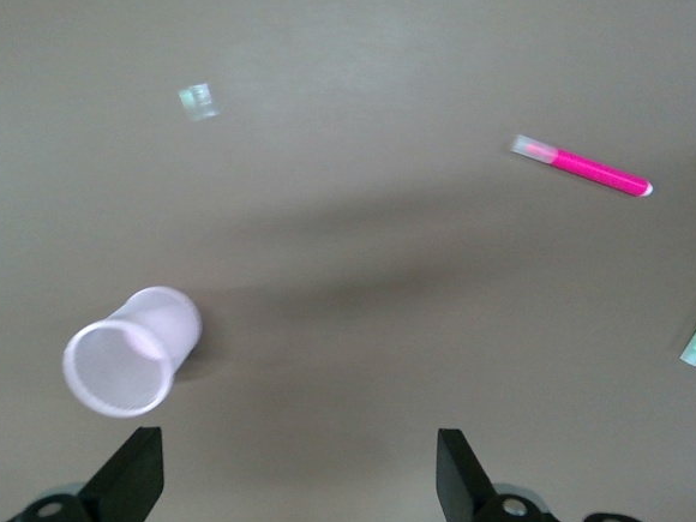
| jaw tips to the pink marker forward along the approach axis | 25.8 cm |
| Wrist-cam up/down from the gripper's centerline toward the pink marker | up |
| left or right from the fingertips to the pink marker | right |
